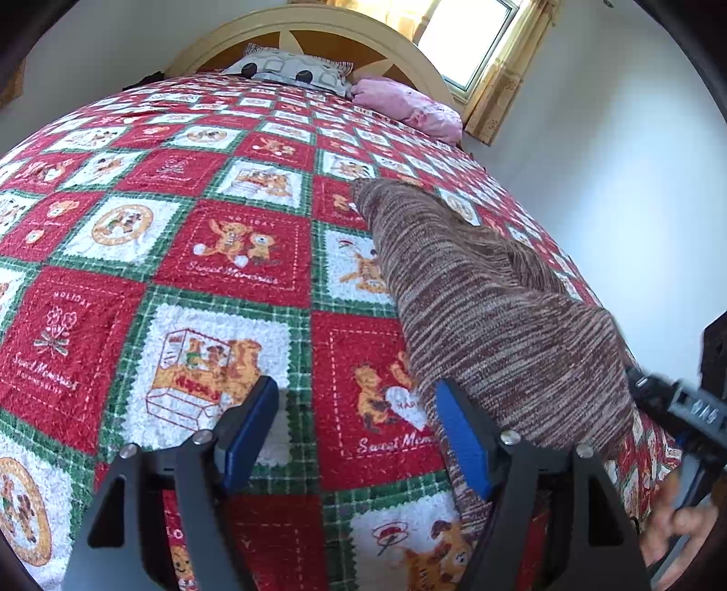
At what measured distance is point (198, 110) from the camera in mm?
344

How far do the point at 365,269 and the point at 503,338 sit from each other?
4.34 inches

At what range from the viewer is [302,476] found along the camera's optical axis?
0.096 m

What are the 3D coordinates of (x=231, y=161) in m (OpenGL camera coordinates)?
(-0.126, 0.152, -0.235)

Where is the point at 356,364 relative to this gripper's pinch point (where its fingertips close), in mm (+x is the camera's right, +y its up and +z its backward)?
(1, 6, -14)

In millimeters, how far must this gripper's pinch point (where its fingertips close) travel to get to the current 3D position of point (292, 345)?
37

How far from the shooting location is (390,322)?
0.575 feet

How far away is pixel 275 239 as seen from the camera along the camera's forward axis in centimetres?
18.5

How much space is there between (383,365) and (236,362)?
78mm

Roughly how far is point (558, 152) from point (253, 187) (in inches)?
86.37

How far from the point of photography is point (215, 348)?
11.9 cm

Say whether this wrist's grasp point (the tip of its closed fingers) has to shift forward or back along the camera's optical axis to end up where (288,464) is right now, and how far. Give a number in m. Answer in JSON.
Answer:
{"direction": "back", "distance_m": 0.033}

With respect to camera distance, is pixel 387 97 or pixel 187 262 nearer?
pixel 187 262

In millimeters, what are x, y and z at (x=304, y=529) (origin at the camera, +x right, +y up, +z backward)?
(-19, -84, -81)

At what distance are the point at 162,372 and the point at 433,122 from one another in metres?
1.401

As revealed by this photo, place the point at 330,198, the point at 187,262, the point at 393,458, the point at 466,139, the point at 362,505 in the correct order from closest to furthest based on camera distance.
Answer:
the point at 362,505 < the point at 393,458 < the point at 187,262 < the point at 330,198 < the point at 466,139

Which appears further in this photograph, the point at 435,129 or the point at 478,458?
the point at 435,129

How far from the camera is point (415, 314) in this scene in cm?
15.9

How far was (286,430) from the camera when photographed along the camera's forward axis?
0.108m

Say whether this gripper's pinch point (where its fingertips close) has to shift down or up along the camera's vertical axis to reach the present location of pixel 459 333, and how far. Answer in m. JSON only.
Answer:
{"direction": "up", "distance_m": 0.023}

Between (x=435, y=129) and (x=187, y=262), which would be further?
(x=435, y=129)

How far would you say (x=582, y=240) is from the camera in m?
1.272

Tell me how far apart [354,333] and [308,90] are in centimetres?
122.1

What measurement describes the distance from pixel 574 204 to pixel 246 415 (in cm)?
206.1

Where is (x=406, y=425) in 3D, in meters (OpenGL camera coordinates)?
(0.026, -0.058, -0.130)

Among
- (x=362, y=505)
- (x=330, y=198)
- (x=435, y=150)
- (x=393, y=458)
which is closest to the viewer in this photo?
(x=362, y=505)

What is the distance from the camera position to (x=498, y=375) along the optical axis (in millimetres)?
118
